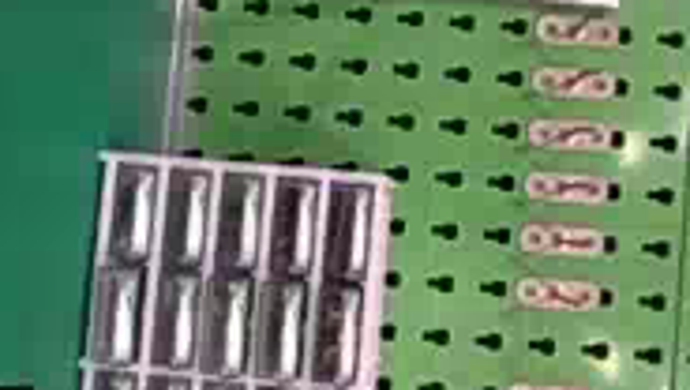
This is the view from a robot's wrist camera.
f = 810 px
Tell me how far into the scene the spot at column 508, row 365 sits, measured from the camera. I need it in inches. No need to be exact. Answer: It's about 30 inches away.
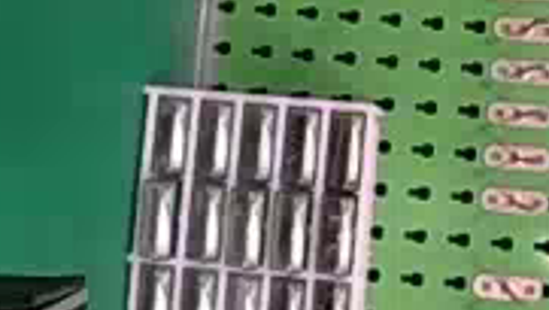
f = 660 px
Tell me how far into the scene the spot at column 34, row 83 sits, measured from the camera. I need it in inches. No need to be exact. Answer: It's about 19 inches away.
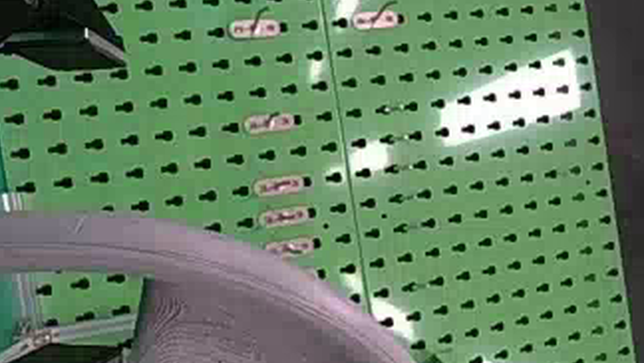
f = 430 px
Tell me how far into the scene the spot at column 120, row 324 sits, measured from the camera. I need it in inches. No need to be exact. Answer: It's about 24 inches away.
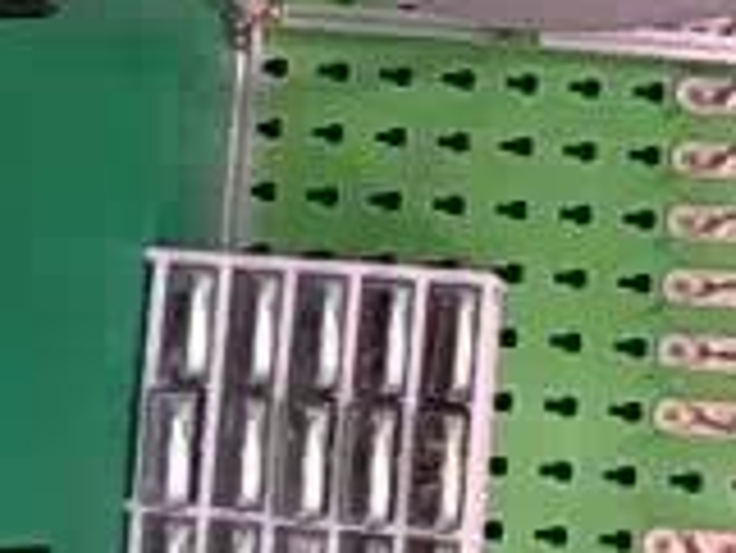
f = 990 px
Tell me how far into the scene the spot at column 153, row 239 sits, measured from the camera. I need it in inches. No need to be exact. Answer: It's about 26 inches away.
